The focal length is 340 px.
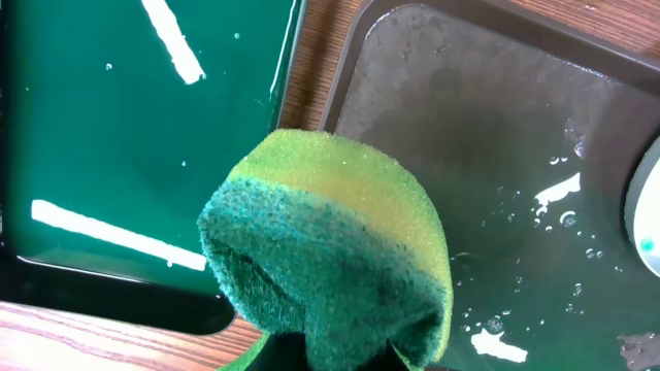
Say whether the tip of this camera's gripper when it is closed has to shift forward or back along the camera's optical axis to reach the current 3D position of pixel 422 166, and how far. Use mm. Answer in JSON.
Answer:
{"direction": "forward", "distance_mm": 153}

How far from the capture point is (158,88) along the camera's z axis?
0.220 metres

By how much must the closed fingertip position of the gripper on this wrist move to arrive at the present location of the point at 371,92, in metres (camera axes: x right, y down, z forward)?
(0.029, -0.098, 0.135)

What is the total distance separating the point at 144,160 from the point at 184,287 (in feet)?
0.337

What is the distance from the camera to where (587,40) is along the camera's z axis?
0.711 feet

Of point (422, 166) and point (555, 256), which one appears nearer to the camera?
point (422, 166)

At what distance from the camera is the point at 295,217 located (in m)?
0.069

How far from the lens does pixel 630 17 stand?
0.227 metres

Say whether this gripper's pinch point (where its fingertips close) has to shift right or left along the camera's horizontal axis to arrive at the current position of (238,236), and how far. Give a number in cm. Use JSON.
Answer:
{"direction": "left", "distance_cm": 1.9}

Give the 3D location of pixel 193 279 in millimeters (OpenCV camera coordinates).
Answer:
(-108, 73, 260)

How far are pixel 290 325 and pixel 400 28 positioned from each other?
206 mm

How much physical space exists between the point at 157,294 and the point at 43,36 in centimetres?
18.9

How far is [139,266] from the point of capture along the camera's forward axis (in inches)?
10.05

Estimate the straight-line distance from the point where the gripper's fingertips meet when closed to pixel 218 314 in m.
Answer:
0.185

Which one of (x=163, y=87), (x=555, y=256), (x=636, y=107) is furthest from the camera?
(x=555, y=256)

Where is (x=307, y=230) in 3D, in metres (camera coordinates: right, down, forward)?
(-0.005, 0.009, 0.068)

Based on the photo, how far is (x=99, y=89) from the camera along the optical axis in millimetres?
218

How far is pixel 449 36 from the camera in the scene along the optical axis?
222 mm

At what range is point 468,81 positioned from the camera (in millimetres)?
232

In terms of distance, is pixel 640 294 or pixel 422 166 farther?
pixel 640 294

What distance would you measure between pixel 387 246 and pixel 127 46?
0.225m

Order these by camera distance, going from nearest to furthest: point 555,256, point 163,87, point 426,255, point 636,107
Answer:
point 426,255 < point 163,87 < point 636,107 < point 555,256

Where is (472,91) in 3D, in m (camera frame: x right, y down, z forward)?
(0.099, -0.067, 0.234)

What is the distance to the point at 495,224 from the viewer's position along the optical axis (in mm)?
265

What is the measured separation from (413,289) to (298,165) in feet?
0.120

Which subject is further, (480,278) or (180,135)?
(480,278)

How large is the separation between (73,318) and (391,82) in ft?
1.035
